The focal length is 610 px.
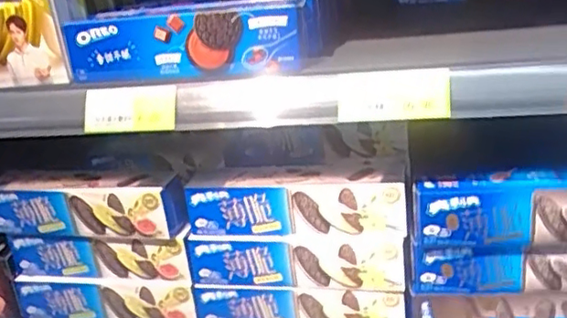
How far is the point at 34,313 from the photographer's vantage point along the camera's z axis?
692mm

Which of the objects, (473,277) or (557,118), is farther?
(473,277)

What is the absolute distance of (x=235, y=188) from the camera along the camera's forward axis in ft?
1.926

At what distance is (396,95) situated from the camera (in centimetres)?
48.9

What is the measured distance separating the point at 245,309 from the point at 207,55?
0.268 metres

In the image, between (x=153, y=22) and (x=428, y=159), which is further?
(x=428, y=159)

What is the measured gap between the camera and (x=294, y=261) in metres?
0.596

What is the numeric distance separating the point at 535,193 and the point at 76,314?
1.632 ft

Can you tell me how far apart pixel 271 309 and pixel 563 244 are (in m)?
0.283

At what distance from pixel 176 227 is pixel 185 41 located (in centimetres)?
19.5

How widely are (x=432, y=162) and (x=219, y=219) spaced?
0.931 feet

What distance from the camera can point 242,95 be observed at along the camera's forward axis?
0.522m

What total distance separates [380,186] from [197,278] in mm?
216

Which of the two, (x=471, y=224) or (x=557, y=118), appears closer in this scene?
(x=557, y=118)

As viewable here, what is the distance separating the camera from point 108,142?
3.038ft

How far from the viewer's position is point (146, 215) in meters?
0.602

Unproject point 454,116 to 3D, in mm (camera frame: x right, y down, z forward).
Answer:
(134, -33, 478)

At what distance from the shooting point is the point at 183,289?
636mm

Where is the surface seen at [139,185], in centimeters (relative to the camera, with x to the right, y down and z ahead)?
(-14.4, 2.6, 60.5)

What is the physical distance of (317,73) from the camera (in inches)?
19.78

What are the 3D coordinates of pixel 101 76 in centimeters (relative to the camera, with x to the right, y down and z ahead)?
(-16.5, -7.5, 54.7)

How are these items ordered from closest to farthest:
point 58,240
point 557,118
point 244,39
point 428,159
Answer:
point 557,118 < point 244,39 < point 58,240 < point 428,159

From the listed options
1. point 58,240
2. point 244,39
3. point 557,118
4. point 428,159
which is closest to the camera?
point 557,118
